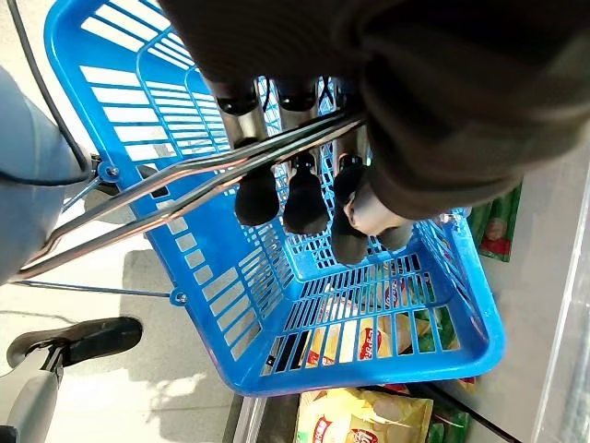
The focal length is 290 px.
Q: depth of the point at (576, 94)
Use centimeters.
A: Somewhere near 4.6 cm.
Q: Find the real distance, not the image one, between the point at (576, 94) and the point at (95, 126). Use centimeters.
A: The distance is about 26.0 cm.
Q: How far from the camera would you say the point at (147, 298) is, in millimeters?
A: Roughly 651 mm from the viewpoint.
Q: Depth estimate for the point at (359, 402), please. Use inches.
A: 20.8 in, roughly.
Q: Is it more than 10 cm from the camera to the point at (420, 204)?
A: No.
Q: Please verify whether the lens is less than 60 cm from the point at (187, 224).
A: Yes.
